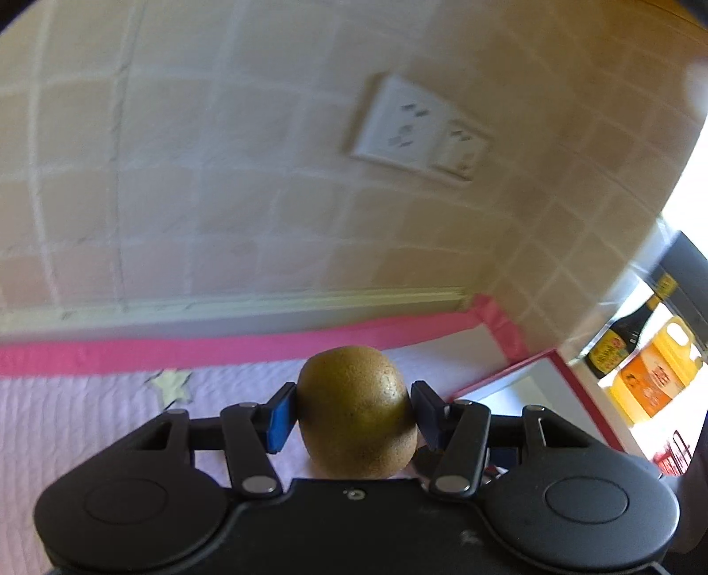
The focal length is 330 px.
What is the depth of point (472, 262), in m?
0.511
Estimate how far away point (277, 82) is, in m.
0.203
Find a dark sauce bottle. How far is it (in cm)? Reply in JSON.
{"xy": [629, 332], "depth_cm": 48.9}
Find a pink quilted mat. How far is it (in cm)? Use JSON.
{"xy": [89, 420], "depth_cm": 20.5}
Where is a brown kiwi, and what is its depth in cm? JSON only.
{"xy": [356, 412], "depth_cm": 11.8}
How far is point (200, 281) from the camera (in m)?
0.311
